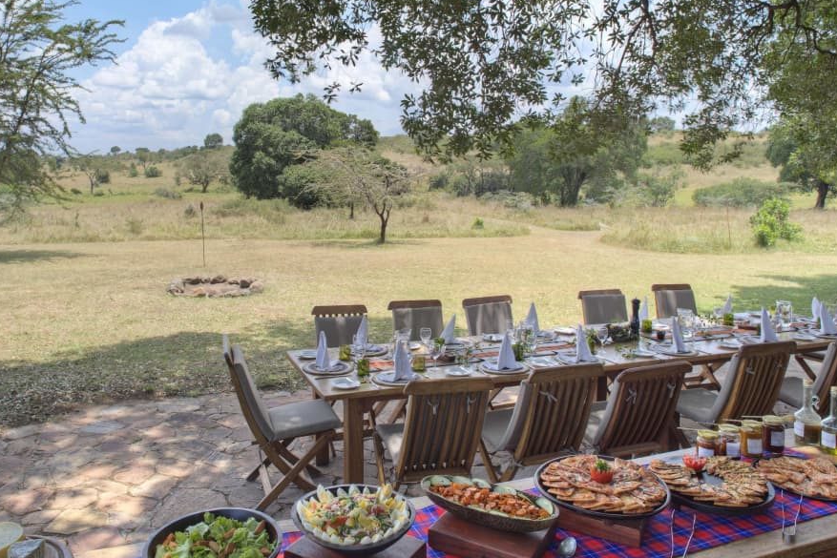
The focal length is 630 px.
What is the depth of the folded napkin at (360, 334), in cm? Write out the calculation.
Opposite edges: (363, 315), (364, 355)
Real span ≈ 33.5 cm
Apparent span = √((364 − 363)² + (355 − 315)²) = 40 px
Depth = focal length × real span / apparent span = 630 × 33.5 / 40 = 527.6 cm
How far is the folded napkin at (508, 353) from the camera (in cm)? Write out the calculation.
Opposite edges: (504, 333), (515, 370)
Real span ≈ 28.0 cm
Apparent span = √((515 − 504)² + (370 − 333)²) = 39 px
Depth = focal length × real span / apparent span = 630 × 28.0 / 39 = 452.3 cm
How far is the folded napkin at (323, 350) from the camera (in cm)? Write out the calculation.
Opposite edges: (324, 332), (322, 370)
Real span ≈ 28.4 cm
Apparent span = √((324 − 322)² + (370 − 332)²) = 38 px
Depth = focal length × real span / apparent span = 630 × 28.4 / 38 = 470.8 cm
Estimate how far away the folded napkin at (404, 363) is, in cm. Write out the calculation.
Opposite edges: (399, 339), (404, 382)
Real span ≈ 30.5 cm
Apparent span = √((404 − 399)² + (382 − 339)²) = 43 px
Depth = focal length × real span / apparent span = 630 × 30.5 / 43 = 446.9 cm
